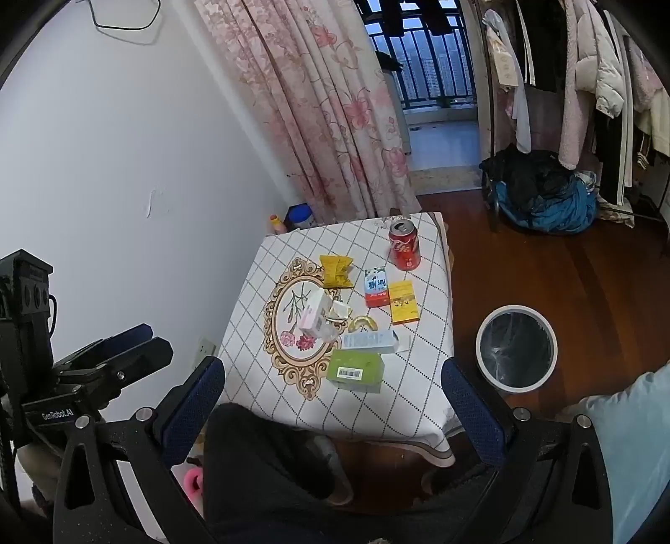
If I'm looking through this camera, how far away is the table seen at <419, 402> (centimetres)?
That's 40.5cm.

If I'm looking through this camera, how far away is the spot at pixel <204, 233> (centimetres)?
That's 94.2cm.

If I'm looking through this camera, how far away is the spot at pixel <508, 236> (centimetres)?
That's 102.6cm.

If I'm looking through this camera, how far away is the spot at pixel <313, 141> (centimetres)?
That's 101.1cm.

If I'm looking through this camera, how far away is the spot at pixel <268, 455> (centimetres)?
That's 39.2cm.

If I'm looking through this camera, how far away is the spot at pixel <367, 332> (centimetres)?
That's 49.0cm.

